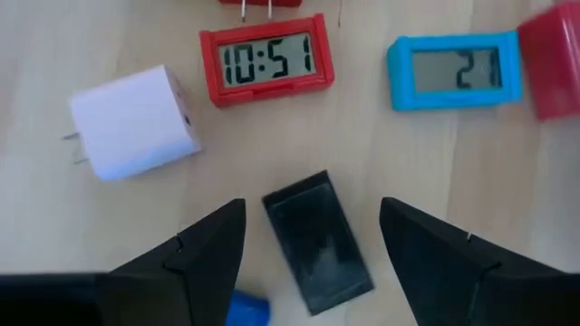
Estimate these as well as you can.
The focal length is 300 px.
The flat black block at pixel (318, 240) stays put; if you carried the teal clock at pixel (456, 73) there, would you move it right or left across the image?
Left.
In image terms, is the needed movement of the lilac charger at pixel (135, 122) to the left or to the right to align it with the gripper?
Right.
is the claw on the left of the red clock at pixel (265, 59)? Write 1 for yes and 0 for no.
0
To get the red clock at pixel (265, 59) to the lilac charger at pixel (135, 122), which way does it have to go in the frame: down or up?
Down.
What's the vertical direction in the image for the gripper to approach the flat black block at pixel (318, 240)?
Down.
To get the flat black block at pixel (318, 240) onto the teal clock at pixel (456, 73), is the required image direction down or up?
Up.
